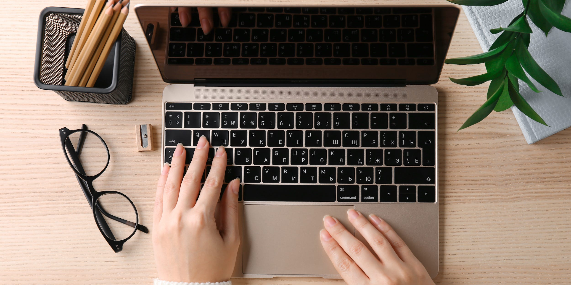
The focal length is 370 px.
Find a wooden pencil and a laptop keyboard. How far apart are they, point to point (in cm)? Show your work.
Wooden pencil: pixel (109, 45), depth ≈ 34.3 cm
Laptop keyboard: pixel (314, 147), depth ≈ 37.9 cm
Offset across the image ≈ 21.4 cm
Depth offset = 37.9 - 34.3 = 3.6 cm
Distance = sqrt(offset across the image^2 + depth offset^2) = sqrt(21.4^2 + 3.6^2) = 21.7 cm
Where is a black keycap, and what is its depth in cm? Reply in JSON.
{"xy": [290, 193], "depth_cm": 37.4}
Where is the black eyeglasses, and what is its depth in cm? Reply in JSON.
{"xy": [95, 197], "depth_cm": 37.8}
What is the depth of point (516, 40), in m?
0.31
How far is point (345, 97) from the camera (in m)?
0.38
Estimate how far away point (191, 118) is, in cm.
38.2
